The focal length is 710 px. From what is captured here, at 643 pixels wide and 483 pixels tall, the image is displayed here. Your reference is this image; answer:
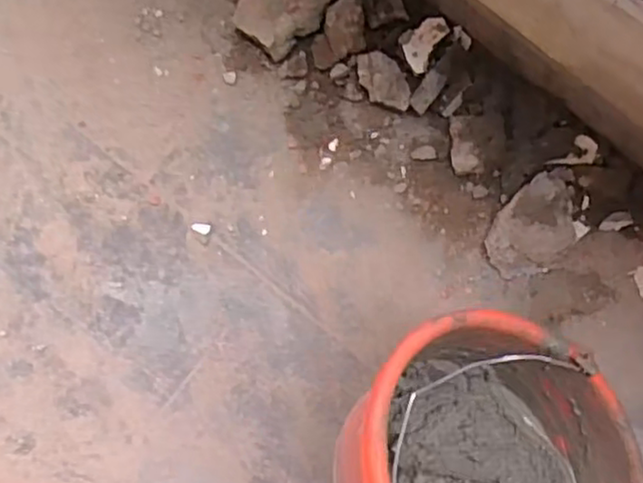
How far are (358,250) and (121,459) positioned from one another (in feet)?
1.09

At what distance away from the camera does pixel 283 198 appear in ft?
2.44

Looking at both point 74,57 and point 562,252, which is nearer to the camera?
point 562,252

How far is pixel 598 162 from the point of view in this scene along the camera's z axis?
66.9 centimetres

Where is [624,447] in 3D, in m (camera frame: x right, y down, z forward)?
(0.240, 0.163, 0.533)

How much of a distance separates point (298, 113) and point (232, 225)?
0.13m

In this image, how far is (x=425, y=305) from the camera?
0.70 m

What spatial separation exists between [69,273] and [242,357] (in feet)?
0.67

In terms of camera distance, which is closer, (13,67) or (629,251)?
(629,251)

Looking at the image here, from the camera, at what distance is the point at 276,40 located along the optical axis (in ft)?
2.37

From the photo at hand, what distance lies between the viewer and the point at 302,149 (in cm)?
74.0

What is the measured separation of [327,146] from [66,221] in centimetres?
28.3

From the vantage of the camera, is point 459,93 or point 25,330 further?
point 25,330

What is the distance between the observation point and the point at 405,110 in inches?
27.95

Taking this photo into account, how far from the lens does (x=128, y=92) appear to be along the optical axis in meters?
0.78

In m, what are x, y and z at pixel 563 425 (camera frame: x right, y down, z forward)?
(0.203, 0.154, 0.572)

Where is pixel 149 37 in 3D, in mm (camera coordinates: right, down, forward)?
(-174, -209, 774)

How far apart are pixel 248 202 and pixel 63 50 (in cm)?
24.9

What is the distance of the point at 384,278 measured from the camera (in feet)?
2.36

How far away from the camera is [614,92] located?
55.8 centimetres

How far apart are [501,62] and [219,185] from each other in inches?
12.23
